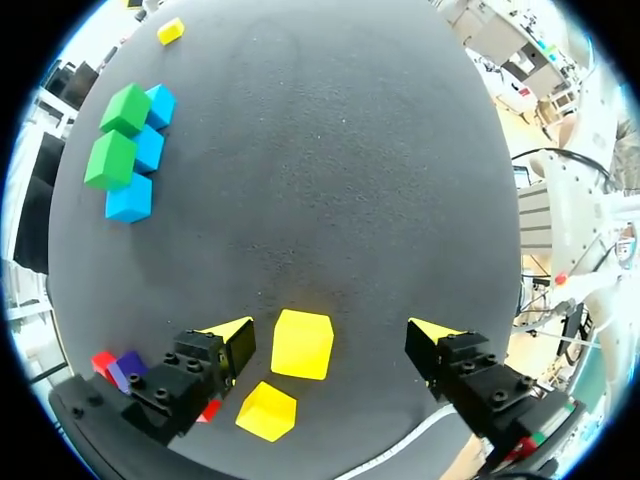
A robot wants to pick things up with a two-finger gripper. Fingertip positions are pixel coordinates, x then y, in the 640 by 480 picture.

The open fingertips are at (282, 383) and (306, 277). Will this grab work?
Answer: Yes

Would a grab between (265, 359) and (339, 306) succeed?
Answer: No

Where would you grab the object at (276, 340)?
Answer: [[285, 382], [322, 282]]

